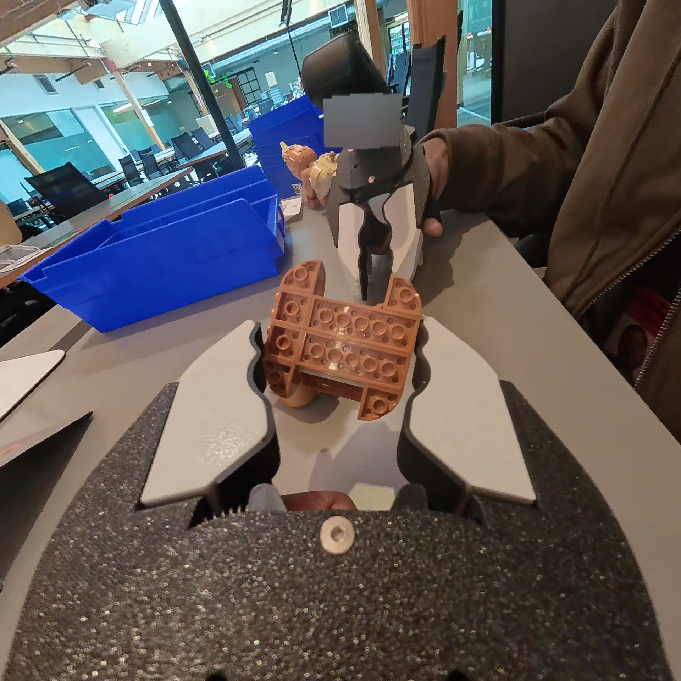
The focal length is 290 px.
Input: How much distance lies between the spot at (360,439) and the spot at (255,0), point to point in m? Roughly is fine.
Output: Approximately 7.0 meters.
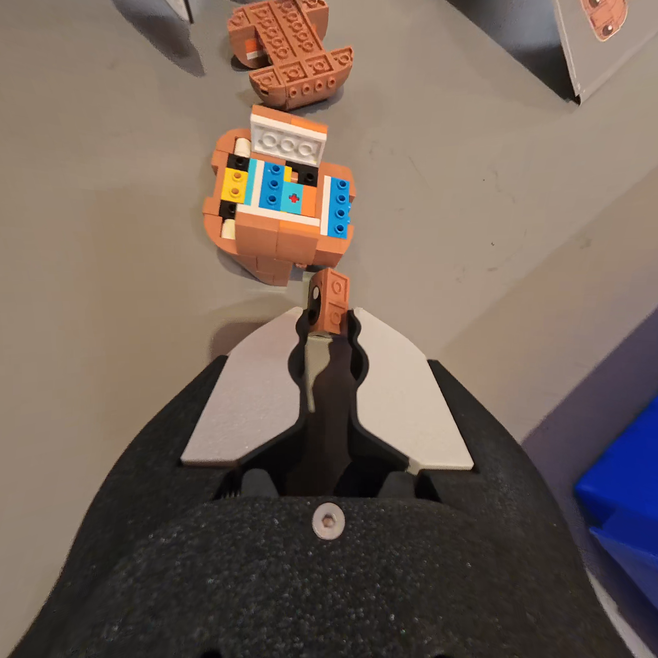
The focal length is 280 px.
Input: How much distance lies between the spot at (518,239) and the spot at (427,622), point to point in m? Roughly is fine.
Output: Approximately 0.2 meters.
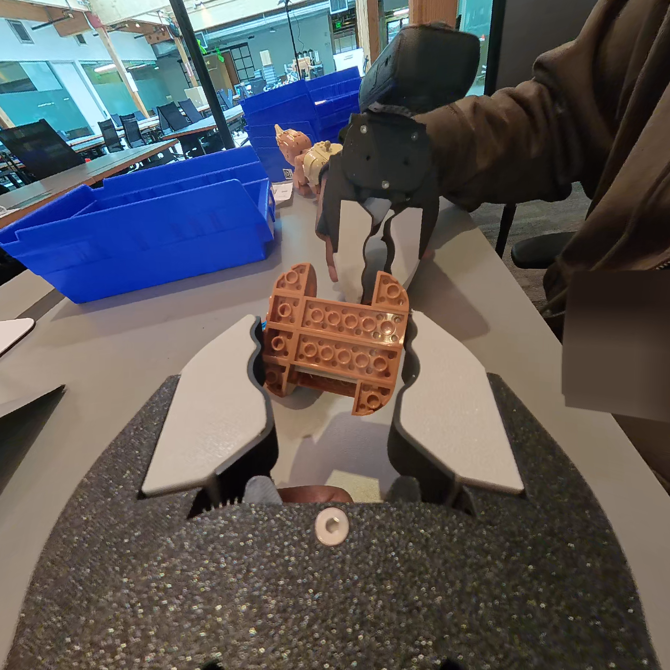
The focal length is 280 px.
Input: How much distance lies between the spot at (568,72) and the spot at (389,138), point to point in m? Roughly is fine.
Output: Approximately 0.2 meters.
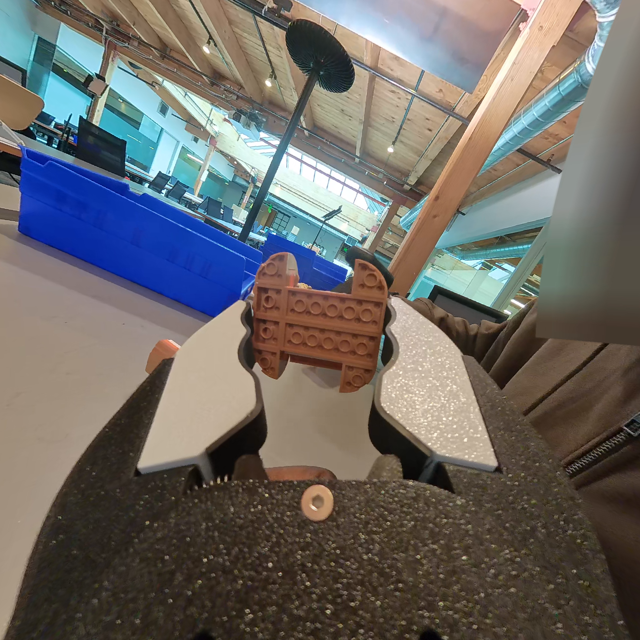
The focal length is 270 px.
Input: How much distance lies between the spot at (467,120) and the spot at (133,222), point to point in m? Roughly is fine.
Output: Approximately 4.0 meters.
